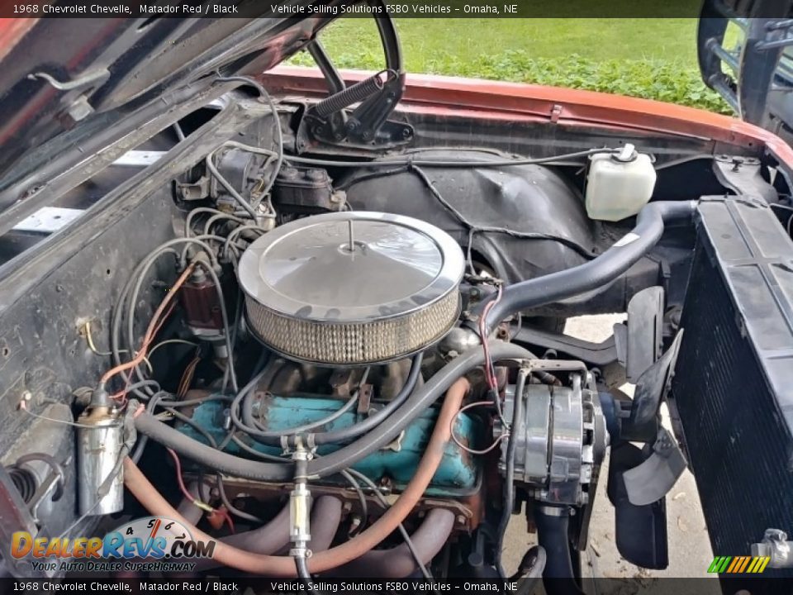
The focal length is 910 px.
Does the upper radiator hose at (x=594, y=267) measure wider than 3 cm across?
Yes.

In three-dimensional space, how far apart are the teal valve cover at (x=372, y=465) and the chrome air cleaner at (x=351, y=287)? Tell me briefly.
roughly 28 cm

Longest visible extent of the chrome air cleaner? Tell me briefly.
Looks like 31 cm.

